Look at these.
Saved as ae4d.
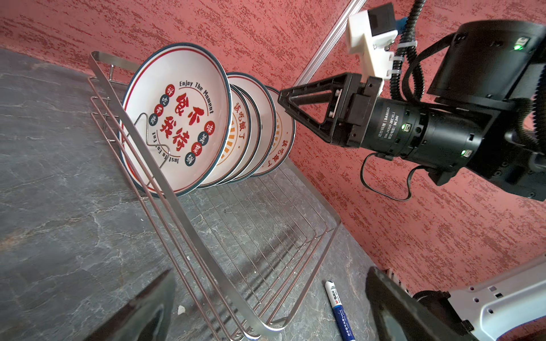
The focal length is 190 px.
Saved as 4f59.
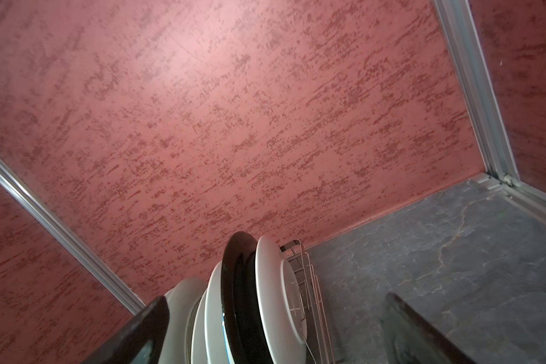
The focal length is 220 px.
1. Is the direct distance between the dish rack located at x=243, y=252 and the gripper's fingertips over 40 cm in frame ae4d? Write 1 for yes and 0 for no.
0
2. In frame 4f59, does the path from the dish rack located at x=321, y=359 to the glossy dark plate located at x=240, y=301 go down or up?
up
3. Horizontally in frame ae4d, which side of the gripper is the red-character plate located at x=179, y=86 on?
left
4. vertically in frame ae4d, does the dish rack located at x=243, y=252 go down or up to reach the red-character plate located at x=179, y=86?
up
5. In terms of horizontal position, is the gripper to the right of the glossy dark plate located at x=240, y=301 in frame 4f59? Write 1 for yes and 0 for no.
1
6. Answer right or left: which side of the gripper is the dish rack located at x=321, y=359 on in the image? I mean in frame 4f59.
right
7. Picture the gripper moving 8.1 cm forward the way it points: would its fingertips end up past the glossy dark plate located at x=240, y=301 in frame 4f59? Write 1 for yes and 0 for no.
0
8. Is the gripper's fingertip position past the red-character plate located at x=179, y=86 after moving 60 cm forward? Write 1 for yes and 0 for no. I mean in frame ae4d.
1
